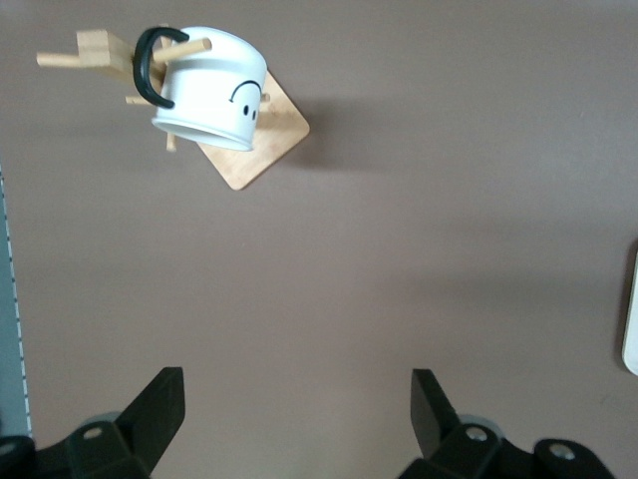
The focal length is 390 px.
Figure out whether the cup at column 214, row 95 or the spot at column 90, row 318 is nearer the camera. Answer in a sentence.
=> Between the spot at column 90, row 318 and the cup at column 214, row 95, the one that comes first in depth is the cup at column 214, row 95.
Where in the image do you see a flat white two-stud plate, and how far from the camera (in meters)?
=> The camera can't see the flat white two-stud plate from here.
